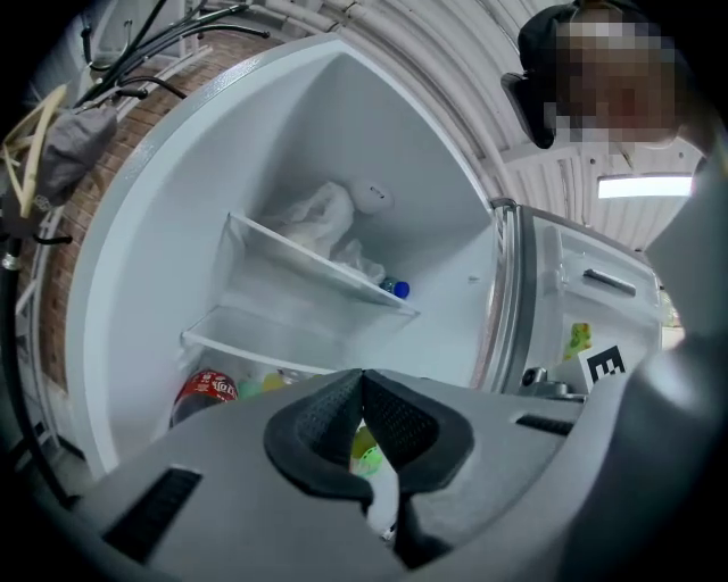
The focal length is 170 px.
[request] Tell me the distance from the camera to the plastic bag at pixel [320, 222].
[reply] Roughly 36.0 cm from the viewpoint.
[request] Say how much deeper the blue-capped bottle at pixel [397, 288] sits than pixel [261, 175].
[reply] That's about 18.9 cm.
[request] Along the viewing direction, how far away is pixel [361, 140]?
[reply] I'd say 24.6 cm.
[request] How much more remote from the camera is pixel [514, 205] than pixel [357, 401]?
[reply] I'd say 19.0 cm.
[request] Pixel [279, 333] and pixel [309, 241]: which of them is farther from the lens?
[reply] Pixel [279, 333].
